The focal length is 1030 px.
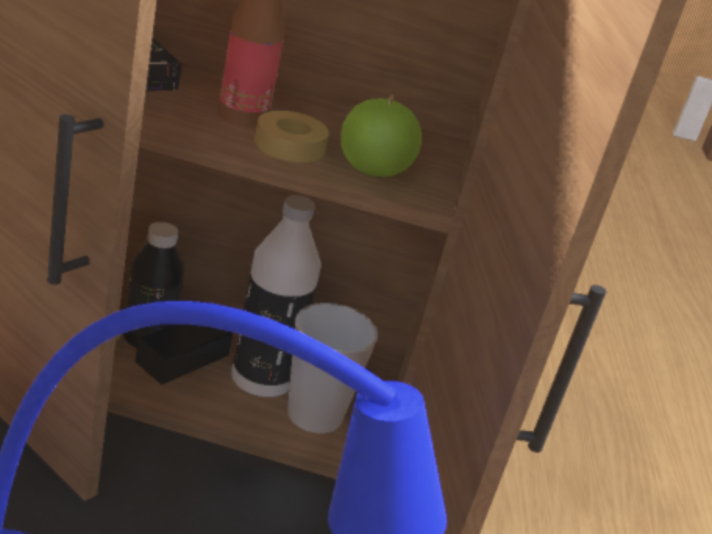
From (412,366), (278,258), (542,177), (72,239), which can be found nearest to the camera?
(542,177)

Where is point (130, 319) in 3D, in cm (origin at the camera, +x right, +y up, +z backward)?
(-13.8, -3.2, -62.8)

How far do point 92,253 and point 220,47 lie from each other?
0.30 meters

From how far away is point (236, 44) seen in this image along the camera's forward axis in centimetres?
89.8

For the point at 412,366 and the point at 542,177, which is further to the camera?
the point at 412,366

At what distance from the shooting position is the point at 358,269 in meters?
1.11

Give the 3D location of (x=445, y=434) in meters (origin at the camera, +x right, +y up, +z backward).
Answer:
(0.072, -0.135, -0.829)

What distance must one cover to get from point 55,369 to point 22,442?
0.08 metres

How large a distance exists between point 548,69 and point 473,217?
16.2 cm

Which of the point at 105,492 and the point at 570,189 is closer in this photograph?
the point at 570,189

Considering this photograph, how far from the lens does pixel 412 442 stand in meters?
0.60

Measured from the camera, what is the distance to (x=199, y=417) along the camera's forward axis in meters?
1.04

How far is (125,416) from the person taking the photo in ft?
3.41

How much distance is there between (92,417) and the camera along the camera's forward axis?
2.887ft

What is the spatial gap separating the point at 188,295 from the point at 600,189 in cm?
65.3

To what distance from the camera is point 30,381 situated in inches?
36.87

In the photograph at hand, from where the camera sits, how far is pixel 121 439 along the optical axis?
1.01 m

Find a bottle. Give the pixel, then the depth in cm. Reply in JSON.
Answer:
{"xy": [155, 275], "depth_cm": 106.3}
